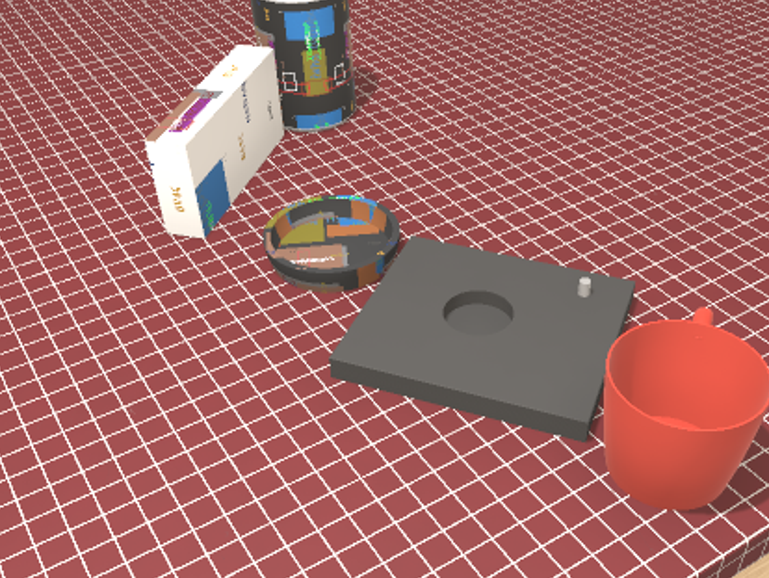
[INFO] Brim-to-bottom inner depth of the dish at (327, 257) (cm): 1.4
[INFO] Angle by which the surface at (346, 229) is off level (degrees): 0
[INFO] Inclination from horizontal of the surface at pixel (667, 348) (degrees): 86
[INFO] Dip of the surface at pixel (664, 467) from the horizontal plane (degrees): 84
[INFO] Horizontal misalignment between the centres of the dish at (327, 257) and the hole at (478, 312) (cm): 12.3
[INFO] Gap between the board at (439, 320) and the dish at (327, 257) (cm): 0.4
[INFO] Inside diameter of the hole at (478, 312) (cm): 4.2
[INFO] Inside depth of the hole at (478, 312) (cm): 1.0
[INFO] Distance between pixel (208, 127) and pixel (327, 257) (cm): 11.7
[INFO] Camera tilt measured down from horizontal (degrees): 38
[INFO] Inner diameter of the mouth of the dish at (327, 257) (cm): 8.0
